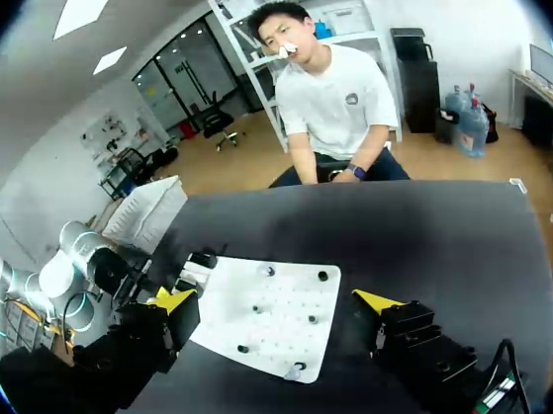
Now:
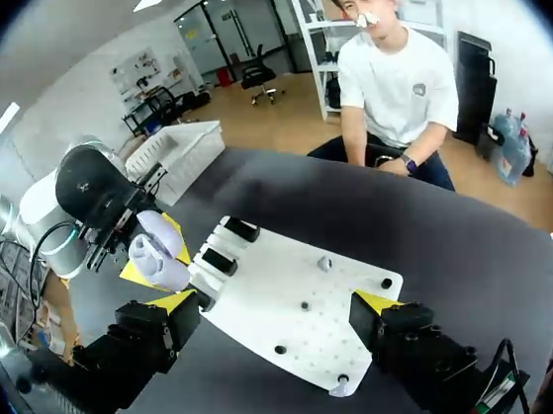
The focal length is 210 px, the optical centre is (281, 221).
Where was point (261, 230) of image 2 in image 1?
[218, 258]
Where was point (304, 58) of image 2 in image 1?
[255, 97]
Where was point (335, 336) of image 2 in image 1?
[287, 330]
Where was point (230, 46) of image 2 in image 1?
[188, 98]
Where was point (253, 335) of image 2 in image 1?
[221, 342]
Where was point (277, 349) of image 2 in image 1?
[239, 348]
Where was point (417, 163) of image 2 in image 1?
[365, 168]
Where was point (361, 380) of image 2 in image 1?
[321, 367]
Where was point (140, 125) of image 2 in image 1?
[117, 189]
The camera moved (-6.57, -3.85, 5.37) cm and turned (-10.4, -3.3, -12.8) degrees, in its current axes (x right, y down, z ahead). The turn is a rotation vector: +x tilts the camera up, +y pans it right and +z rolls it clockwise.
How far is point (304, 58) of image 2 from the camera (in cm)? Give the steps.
Same point in image 1: (255, 97)
Lens distortion: too large to triangulate
Depth by eye ≈ 287.2 cm
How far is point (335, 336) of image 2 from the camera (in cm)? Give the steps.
Same point in image 1: (287, 330)
Lens distortion: too large to triangulate
Depth by eye ≈ 20.5 cm
